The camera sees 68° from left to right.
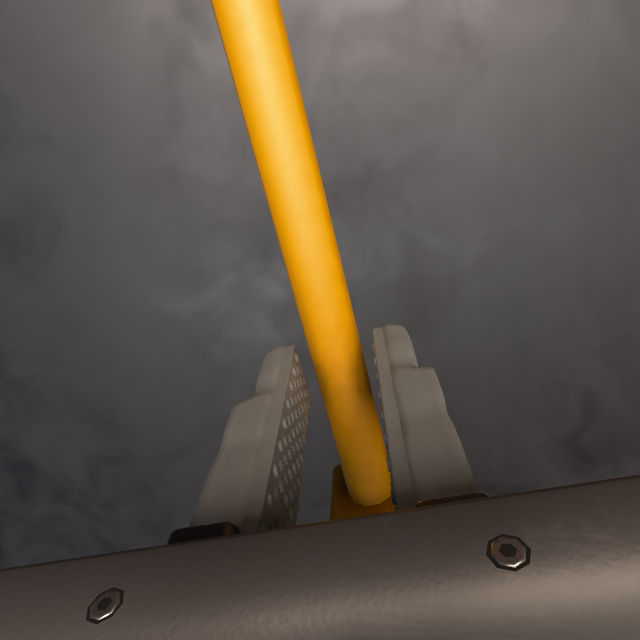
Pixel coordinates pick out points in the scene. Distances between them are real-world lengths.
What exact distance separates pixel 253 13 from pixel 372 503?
5.59 inches

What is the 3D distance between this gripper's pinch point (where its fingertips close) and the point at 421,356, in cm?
20.0

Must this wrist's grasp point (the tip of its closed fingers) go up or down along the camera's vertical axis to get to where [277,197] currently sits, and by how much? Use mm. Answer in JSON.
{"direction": "up", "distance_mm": 46}

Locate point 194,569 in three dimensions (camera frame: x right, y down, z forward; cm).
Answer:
(-1.7, 3.3, 6.2)

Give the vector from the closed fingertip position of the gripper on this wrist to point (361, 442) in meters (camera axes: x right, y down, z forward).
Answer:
(0.006, 0.024, -0.006)

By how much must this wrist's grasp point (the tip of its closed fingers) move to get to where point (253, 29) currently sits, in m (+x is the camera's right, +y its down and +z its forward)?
(-0.022, -0.080, -0.044)

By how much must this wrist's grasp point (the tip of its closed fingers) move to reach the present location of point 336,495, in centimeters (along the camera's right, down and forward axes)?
(-0.1, 4.7, 1.1)

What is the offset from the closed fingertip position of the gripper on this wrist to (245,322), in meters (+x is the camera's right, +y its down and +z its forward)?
(-0.060, -0.012, 0.182)

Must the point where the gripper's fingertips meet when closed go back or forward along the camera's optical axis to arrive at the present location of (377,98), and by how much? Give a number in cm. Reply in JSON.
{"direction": "forward", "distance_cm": 11.9}

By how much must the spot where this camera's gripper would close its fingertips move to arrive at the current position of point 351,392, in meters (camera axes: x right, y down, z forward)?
(0.003, 0.008, -0.012)

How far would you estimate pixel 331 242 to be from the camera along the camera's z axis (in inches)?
5.05

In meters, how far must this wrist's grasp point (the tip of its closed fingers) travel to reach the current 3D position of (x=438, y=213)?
0.179

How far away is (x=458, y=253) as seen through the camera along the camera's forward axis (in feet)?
1.007

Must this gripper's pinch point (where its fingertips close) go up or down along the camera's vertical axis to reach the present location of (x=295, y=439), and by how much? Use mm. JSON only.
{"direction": "down", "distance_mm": 18}

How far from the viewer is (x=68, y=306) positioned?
33.5 cm

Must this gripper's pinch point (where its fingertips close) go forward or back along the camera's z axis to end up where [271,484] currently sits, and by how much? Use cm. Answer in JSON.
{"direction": "back", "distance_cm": 5.6}

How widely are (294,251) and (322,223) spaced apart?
0.035 feet

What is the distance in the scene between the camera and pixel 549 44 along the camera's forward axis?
25.6 centimetres

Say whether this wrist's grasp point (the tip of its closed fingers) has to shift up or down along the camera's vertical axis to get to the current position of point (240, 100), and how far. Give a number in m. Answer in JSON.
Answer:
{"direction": "up", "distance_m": 0.068}
